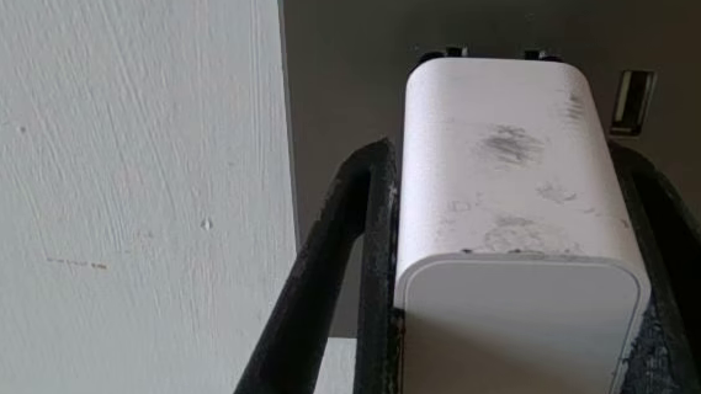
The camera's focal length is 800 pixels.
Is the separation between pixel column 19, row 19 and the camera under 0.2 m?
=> Yep.
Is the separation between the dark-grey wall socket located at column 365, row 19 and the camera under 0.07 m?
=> Nope.
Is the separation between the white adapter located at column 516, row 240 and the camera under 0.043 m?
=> Nope.
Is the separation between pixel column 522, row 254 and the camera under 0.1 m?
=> Yep.
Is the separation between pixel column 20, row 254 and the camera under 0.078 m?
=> Nope.
